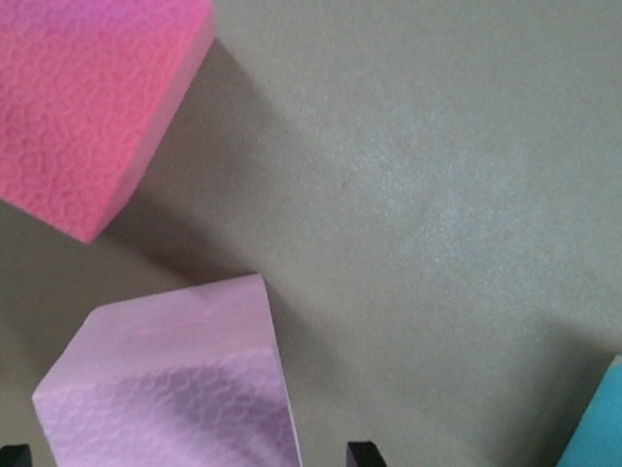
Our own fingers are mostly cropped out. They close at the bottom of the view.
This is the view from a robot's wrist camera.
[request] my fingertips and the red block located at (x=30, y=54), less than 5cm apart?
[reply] no
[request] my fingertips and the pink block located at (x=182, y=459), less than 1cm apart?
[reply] no
